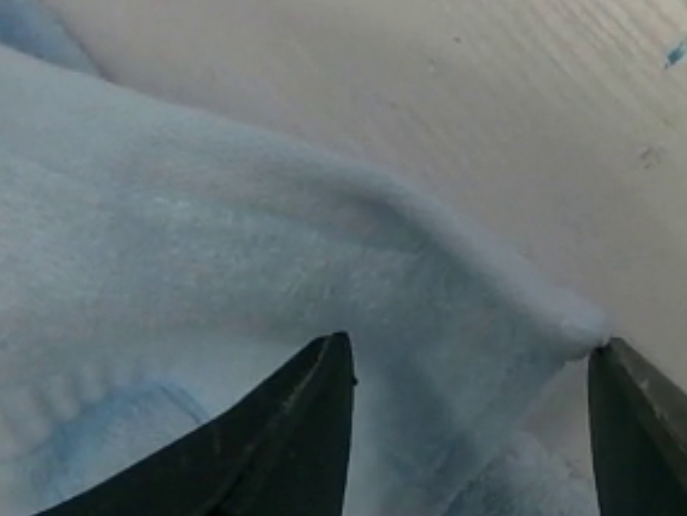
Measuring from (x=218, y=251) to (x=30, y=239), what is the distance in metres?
0.031

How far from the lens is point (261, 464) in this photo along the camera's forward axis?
0.095m

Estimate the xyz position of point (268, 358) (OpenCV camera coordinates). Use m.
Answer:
(-0.013, 0.018, 0.180)

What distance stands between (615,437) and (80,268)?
0.314 feet

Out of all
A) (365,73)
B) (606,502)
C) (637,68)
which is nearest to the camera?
(606,502)

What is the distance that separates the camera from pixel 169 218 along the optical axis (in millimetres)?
166

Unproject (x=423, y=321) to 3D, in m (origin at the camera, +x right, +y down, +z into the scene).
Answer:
(0.015, 0.012, 0.172)

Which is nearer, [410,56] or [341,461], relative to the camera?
[341,461]

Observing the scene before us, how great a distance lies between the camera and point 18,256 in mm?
170

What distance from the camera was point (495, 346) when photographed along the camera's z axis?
0.561 feet

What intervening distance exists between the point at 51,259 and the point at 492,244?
77 mm

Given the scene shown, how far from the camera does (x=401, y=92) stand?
0.604 ft

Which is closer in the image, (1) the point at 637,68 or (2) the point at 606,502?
(2) the point at 606,502

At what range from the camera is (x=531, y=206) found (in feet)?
0.574

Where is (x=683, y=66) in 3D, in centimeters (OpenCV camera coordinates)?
(6.1, -3.5, 16.4)

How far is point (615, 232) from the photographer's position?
169mm

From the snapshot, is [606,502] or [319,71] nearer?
[606,502]

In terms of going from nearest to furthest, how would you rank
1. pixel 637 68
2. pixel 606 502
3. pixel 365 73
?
pixel 606 502
pixel 637 68
pixel 365 73

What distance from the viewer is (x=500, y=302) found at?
0.553 feet

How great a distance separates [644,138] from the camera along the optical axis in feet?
0.546

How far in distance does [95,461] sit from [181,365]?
2.9cm

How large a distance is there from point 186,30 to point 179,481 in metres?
0.131
